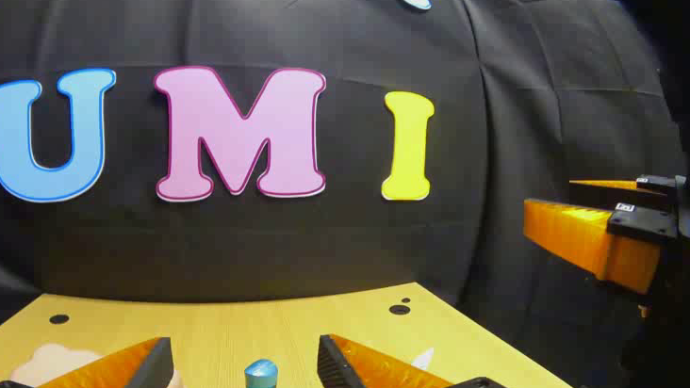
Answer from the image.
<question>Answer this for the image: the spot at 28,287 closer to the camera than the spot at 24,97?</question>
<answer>no</answer>
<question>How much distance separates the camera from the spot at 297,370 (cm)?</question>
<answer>46.1</answer>
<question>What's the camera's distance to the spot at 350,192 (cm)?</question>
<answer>71.6</answer>
